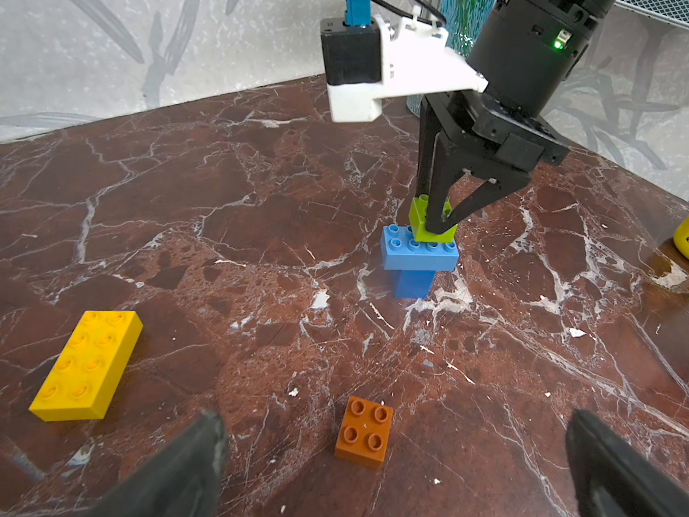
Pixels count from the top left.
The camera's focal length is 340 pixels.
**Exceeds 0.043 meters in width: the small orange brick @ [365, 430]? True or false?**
false

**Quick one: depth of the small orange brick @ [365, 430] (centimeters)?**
22.4 centimeters

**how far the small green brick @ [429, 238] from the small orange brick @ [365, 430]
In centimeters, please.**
13.7 centimeters

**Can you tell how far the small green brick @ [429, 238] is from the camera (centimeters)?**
27.7 centimeters

